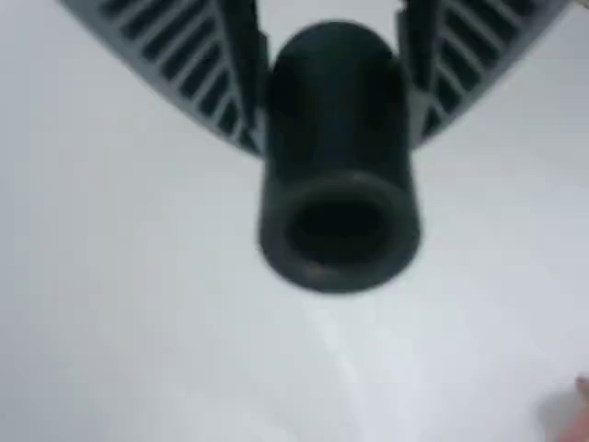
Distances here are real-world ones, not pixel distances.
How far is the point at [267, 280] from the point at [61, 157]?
about 13.8 centimeters
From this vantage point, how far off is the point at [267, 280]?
about 26.0 centimeters
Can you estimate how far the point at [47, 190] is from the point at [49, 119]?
about 4.1 centimeters
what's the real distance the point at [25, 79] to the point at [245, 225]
about 14.1 centimeters
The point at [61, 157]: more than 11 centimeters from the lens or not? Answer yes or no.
yes
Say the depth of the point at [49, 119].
about 23.0 centimeters
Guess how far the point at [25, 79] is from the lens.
about 22.4 centimeters
